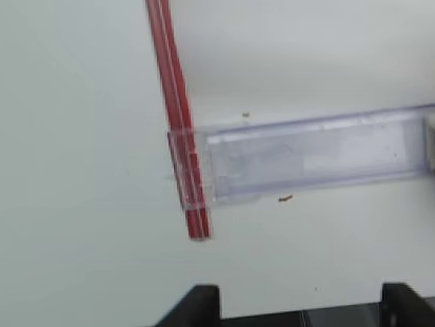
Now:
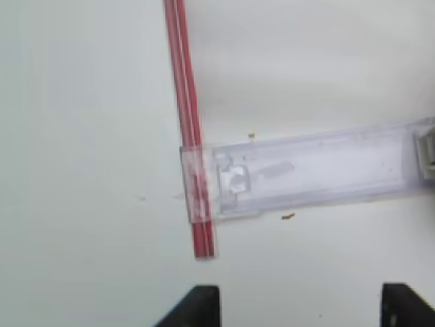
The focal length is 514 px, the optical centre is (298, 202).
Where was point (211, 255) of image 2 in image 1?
[206, 236]
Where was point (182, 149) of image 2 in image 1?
[170, 133]
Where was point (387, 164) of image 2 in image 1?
[392, 148]
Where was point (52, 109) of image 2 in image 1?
[16, 84]
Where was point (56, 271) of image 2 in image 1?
[48, 254]
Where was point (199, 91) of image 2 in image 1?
[185, 65]
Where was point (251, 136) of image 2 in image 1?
[245, 116]
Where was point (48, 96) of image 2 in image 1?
[10, 69]
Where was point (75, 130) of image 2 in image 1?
[47, 108]
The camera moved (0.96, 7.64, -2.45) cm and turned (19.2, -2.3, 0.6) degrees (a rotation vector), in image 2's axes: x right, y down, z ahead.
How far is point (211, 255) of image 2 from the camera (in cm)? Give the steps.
Match in image 1: (206, 236)
Lens distortion: small
Corrected for the turn = (206, 236) rotated by (-19.2, 2.3, -0.6) degrees = (222, 420)
Parallax in y = 420 − 255 = 165 px
Pixels from centre = 420 − 202 = 218 px
Depth = (focal length × move down − pixels from centre × move ahead) ÷ parallax = (514 × 7.64 − 218 × (-2.45)) ÷ 165 = (3926.96 − (-534.1)) ÷ 165 = 4461.06 ÷ 165 = 27.0 cm
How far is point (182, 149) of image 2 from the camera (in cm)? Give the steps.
Match in image 1: (170, 133)
Lens distortion: small
Corrected for the turn = (170, 133) rotated by (-19.2, 2.3, -0.6) degrees = (191, 308)
Parallax in y = 308 − 149 = 159 px
Pixels from centre = 308 − 202 = 106 px
Depth = (focal length × move down − pixels from centre × move ahead) ÷ parallax = (514 × 7.64 − 106 × (-2.45)) ÷ 159 = (3926.96 − (-259.7)) ÷ 159 = 4186.66 ÷ 159 = 26.3 cm
